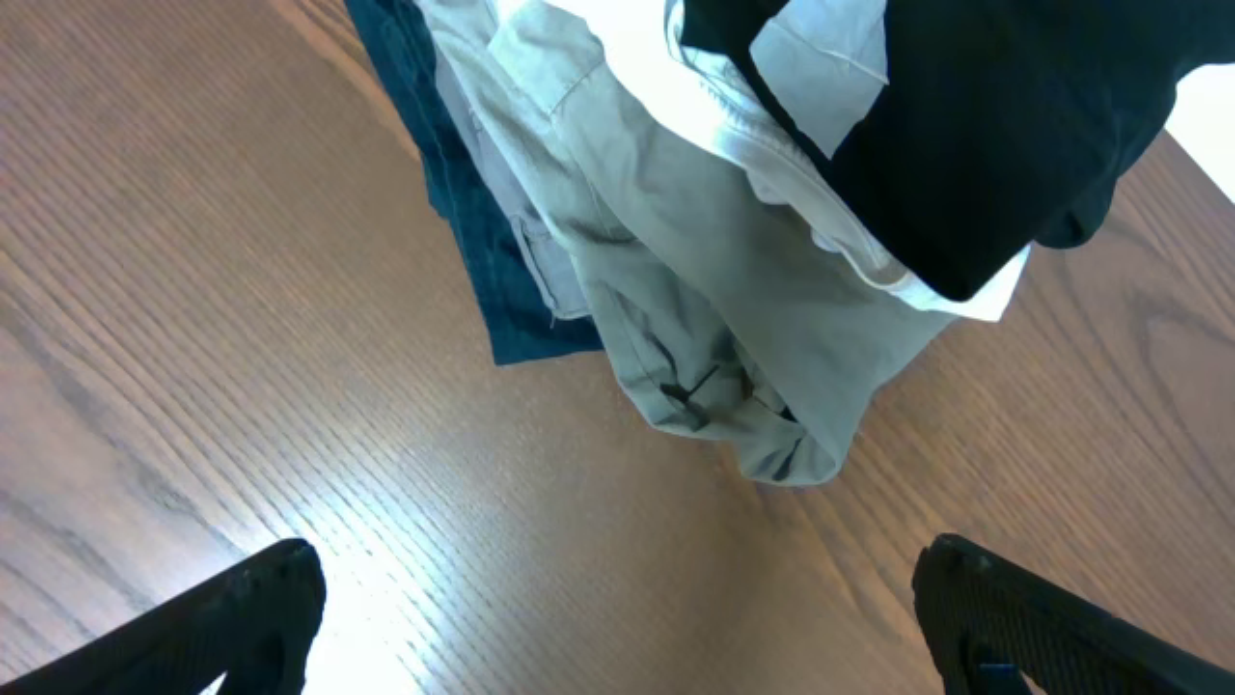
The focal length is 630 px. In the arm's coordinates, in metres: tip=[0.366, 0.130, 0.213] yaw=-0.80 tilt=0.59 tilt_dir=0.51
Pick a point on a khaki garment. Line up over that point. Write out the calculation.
Khaki garment: at (714, 290)
Spot straight below the gripper: (543, 463)
Gap right in the picture ≈ 0.058 m
Gap up in the picture ≈ 0.072 m
Picture right, in the arm's axes = (cos(yaw), sin(yaw)) = (cos(-0.80), sin(-0.80)) = (0.697, -0.717)
Picture up, in the arm's axes = (-sin(yaw), cos(yaw)) = (0.717, 0.697)
Move = gap right · picture right + gap up · picture up = 0.058 · (0.697, -0.717) + 0.072 · (0.717, 0.697) = (0.092, 0.009) m
New position = tip + move = (0.366, 0.130) + (0.092, 0.009) = (0.458, 0.139) m
Length of the move = √(0.092² + 0.009²) = 0.092 m
Lined up before the move (within 0.02 m)? 0.092 ≥ 0.02, so no
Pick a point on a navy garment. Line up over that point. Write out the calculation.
Navy garment: at (454, 194)
Spot straight below the gripper: (543, 463)
Gap right in the picture ≈ -0.046 m
Gap up in the picture ≈ 0.130 m
Picture right, in the arm's axes = (cos(yaw), sin(yaw)) = (cos(-0.80), sin(-0.80)) = (0.697, -0.717)
Picture up, in the arm's axes = (-sin(yaw), cos(yaw)) = (0.717, 0.697)
Move = gap right · picture right + gap up · picture up = -0.046 · (0.697, -0.717) + 0.130 · (0.717, 0.697) = (0.061, 0.124) m
New position = tip + move = (0.366, 0.130) + (0.061, 0.124) = (0.427, 0.254) m
Length of the move = √(0.061² + 0.124²) = 0.138 m
Lined up before the move (within 0.02 m)? 0.138 ≥ 0.02, so no
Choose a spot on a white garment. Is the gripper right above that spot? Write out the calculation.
White garment: at (699, 109)
Spot straight below the gripper: (543, 463)
Gap right in the picture ≈ 0.050 m
Gap up in the picture ≈ 0.138 m
Picture right, in the arm's axes = (cos(yaw), sin(yaw)) = (cos(-0.80), sin(-0.80)) = (0.697, -0.717)
Picture up, in the arm's axes = (-sin(yaw), cos(yaw)) = (0.717, 0.697)
Move = gap right · picture right + gap up · picture up = 0.050 · (0.697, -0.717) + 0.138 · (0.717, 0.697) = (0.134, 0.060) m
New position = tip + move = (0.366, 0.130) + (0.134, 0.060) = (0.500, 0.190) m
Length of the move = √(0.134² + 0.060²) = 0.147 m
Lined up (within 0.02 m)? 0.147 ≥ 0.02, so no
